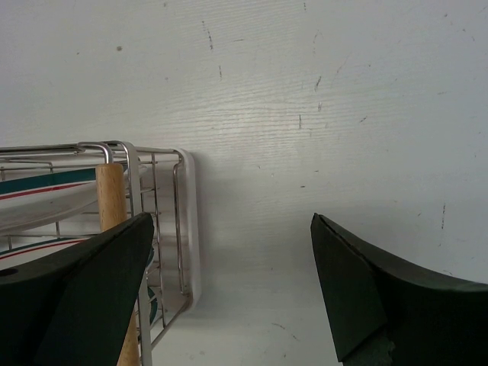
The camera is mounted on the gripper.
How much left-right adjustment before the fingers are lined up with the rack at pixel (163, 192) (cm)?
left: 8.6
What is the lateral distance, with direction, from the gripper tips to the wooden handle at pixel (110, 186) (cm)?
left: 6.9
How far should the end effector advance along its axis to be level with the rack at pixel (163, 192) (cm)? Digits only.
12.8
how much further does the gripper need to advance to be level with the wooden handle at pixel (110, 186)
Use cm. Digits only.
2.5
